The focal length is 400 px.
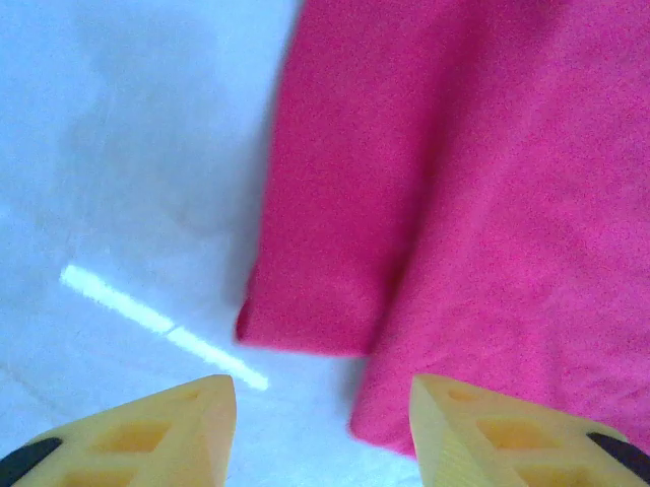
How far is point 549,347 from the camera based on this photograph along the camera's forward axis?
0.217 m

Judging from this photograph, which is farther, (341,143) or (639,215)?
(639,215)

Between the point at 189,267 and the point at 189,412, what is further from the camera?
the point at 189,267

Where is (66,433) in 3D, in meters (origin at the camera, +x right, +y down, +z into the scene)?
(-0.041, 0.031, 0.065)

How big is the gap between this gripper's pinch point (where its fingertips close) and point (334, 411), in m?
0.095

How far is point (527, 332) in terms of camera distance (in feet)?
0.666

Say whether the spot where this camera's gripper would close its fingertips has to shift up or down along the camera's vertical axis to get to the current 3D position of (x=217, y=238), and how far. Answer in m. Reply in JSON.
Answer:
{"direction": "up", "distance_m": 0.037}

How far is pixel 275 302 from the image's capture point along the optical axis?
0.442ft

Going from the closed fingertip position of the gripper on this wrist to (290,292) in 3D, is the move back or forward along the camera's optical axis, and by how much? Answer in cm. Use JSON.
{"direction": "forward", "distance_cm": 4.4}

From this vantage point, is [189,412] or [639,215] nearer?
[189,412]

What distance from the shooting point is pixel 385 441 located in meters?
0.185

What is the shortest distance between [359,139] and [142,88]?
65 mm

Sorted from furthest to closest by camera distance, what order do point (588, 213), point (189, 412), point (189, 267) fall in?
point (588, 213)
point (189, 267)
point (189, 412)

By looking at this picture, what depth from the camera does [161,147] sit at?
0.111 metres

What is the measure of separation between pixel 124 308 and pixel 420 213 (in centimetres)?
10.4

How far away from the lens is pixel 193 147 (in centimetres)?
11.4

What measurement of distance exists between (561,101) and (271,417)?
172 millimetres

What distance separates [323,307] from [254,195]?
47 millimetres

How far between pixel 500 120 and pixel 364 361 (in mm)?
108

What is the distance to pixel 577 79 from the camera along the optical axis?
15.1 centimetres

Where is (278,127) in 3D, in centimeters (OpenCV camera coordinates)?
(-1.2, -3.5, 11.9)

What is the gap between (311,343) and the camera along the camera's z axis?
0.482ft

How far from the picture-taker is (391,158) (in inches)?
5.28

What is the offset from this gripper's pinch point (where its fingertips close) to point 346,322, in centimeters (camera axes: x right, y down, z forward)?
(0.9, -0.6, 5.6)

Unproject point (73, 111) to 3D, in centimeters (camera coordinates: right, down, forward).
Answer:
(-6.2, -3.4, 10.0)

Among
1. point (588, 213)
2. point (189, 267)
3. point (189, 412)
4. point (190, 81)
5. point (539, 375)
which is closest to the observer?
point (189, 412)

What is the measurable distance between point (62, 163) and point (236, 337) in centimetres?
7.6
